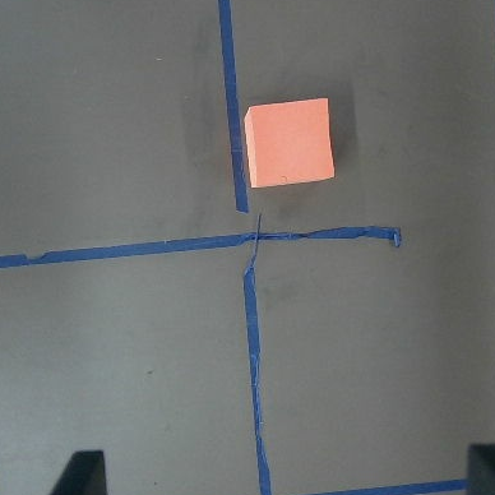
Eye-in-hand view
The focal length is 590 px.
[request] left or right for the orange block
Options: right | left
[reply] right
[request] Do the fingers need to come up or go down in the wrist cam's view to aim at the orange block?
Options: down | up
[reply] up
